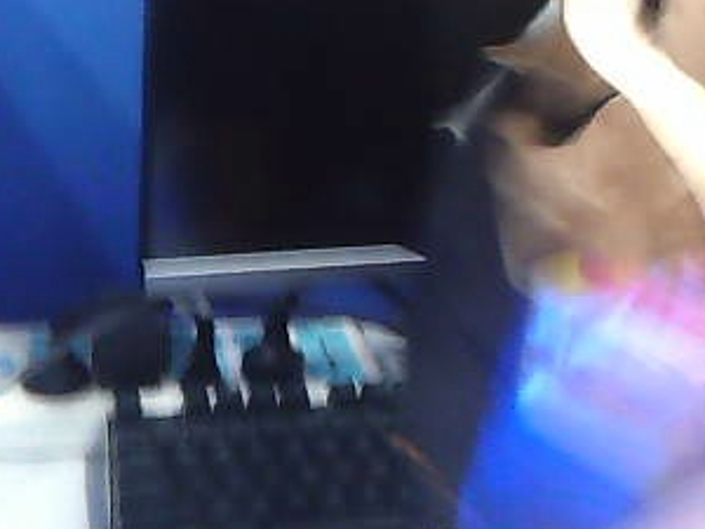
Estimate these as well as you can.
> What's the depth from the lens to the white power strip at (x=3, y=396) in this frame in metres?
0.617 metres
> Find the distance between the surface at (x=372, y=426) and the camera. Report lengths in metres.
0.604 metres
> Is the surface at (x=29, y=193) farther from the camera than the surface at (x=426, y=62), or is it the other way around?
The surface at (x=29, y=193)
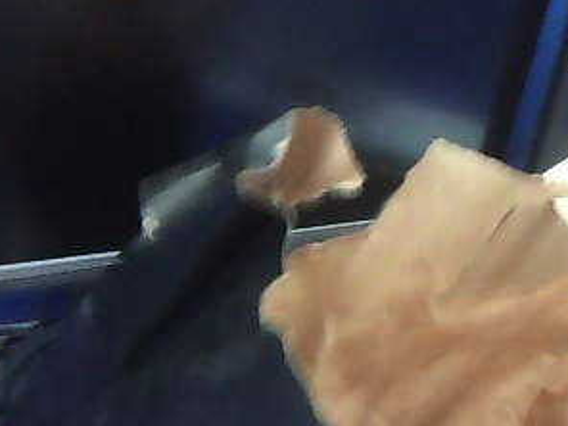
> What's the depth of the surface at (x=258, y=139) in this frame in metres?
0.269 metres
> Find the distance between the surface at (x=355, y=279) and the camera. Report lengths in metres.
0.319 metres
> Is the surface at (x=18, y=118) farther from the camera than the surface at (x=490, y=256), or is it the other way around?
The surface at (x=18, y=118)
